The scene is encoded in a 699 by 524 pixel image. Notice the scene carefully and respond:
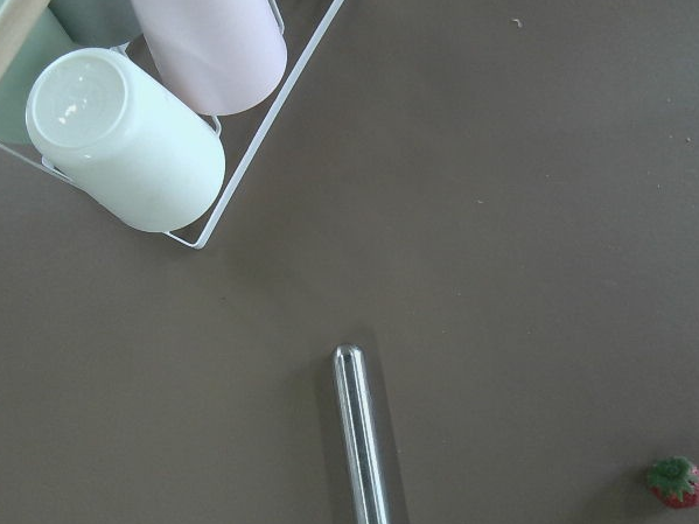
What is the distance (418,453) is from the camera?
37.1 centimetres

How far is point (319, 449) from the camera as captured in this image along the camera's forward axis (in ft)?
1.22

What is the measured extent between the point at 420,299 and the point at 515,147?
0.13 meters

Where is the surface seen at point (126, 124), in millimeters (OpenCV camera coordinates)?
(-96, -59, 231)

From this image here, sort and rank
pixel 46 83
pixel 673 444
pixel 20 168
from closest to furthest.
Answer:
1. pixel 46 83
2. pixel 673 444
3. pixel 20 168

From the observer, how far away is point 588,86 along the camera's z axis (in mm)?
397

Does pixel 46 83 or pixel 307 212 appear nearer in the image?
pixel 46 83

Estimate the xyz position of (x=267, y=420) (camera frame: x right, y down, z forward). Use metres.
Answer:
(-0.057, 0.110, 0.375)

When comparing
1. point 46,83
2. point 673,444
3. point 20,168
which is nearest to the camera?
point 46,83

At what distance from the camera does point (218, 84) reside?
0.29m

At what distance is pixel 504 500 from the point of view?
0.37 meters

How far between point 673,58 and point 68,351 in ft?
1.59

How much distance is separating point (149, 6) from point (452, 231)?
0.776ft

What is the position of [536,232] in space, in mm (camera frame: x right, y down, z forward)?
(132, -21, 386)

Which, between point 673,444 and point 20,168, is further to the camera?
point 20,168

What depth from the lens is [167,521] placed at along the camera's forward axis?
36.8 cm

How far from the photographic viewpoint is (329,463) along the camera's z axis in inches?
14.61

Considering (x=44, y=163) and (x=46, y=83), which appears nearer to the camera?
(x=46, y=83)

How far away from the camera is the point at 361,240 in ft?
1.27

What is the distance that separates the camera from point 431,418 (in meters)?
0.37

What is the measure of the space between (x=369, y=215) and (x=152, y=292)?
0.540 feet

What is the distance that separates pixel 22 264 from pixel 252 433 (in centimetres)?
20.7

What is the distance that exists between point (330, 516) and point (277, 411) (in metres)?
0.08
